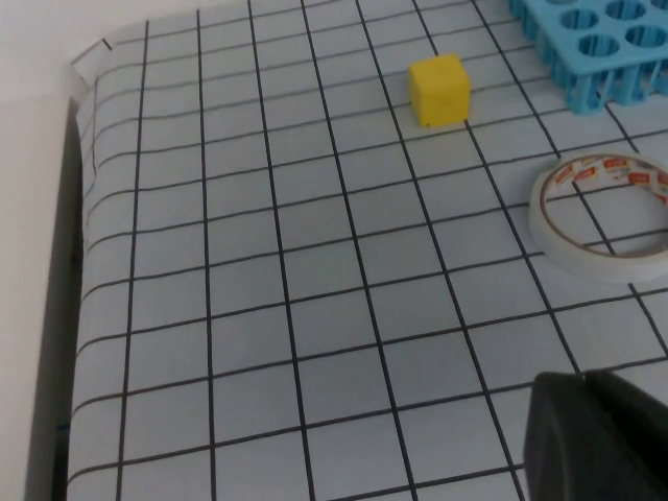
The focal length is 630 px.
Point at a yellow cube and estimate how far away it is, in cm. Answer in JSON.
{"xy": [439, 84], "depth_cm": 45.2}
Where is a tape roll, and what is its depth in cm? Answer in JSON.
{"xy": [588, 263], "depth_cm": 36.7}
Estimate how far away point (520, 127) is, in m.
0.465
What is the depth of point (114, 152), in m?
0.503
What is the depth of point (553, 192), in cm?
41.7
